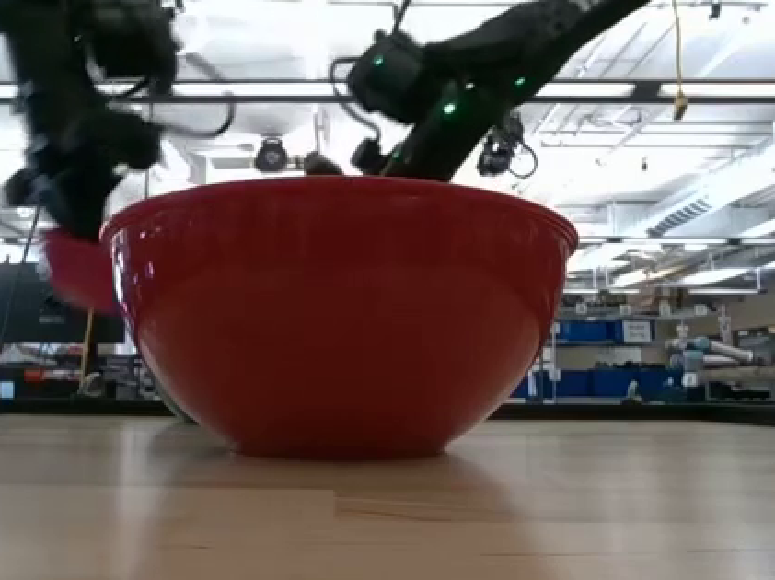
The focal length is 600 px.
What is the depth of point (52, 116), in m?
0.470
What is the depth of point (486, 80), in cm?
51.6
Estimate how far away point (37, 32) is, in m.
0.466
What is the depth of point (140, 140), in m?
0.442
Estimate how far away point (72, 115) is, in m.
0.475
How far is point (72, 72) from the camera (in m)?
0.479
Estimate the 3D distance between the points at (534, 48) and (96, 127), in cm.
34.5
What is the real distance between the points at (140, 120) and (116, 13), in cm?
12.3
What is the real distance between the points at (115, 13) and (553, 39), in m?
0.357
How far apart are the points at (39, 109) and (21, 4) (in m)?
0.080
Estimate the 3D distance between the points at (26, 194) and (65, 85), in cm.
12.9
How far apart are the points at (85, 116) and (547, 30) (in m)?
0.362
